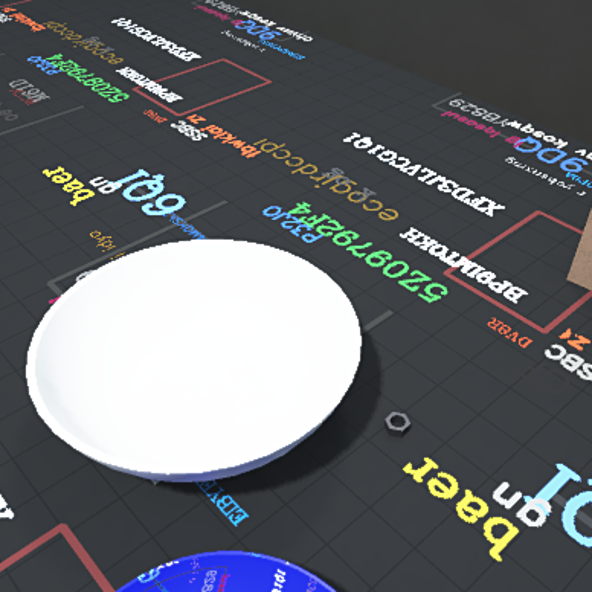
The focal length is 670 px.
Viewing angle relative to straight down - 50°
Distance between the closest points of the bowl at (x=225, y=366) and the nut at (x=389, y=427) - 2.8 centimeters
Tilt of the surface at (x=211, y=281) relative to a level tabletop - 56°
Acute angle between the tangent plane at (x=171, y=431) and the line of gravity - 90°
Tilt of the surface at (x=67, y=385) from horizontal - 55°
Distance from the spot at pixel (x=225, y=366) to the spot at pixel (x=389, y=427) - 8.3 centimeters
